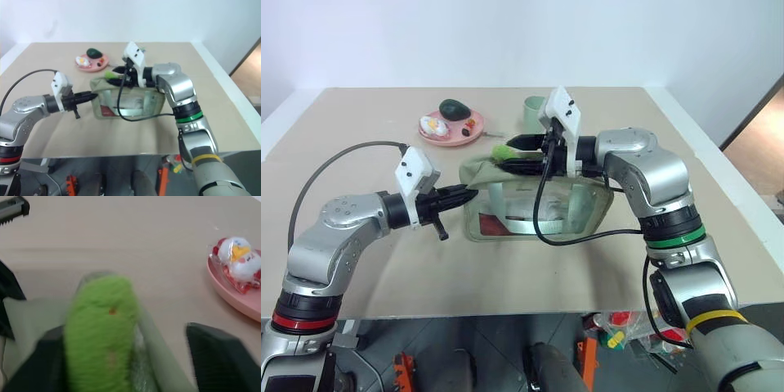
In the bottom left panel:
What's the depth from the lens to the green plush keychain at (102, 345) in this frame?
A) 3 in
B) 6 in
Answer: A
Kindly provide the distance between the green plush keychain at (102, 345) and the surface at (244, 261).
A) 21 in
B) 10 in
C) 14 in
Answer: C
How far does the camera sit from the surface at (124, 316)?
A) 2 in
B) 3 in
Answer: B
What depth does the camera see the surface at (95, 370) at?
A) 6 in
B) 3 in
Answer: B
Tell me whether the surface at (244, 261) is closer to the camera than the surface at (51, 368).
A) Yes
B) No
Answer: B
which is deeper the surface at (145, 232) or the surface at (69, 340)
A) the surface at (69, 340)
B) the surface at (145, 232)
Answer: B
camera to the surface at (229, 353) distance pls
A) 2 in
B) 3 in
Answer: B
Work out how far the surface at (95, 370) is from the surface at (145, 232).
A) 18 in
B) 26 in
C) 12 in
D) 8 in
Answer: A
